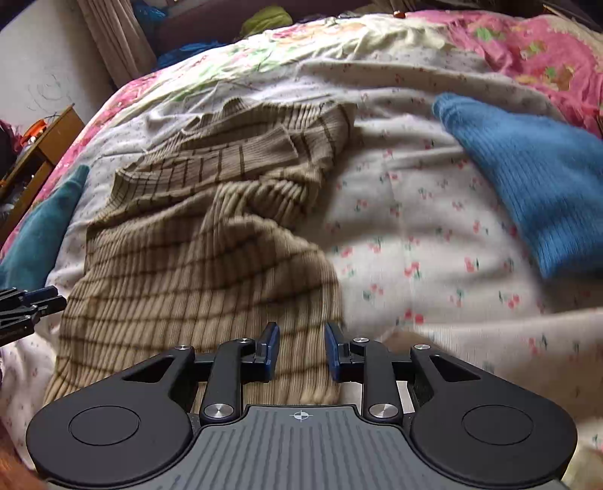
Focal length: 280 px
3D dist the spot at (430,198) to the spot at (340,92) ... 264 mm
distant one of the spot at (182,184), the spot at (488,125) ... the spot at (182,184)
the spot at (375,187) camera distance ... 257 mm
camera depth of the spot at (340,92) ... 386 mm
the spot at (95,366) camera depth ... 217 mm
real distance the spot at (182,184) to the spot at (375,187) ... 236 mm
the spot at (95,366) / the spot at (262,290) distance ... 204 mm
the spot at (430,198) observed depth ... 235 mm
